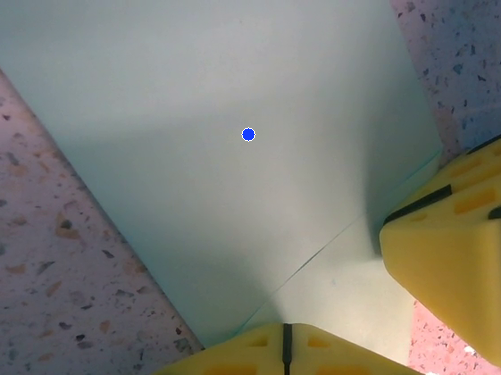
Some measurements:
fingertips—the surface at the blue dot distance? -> 5.5 cm
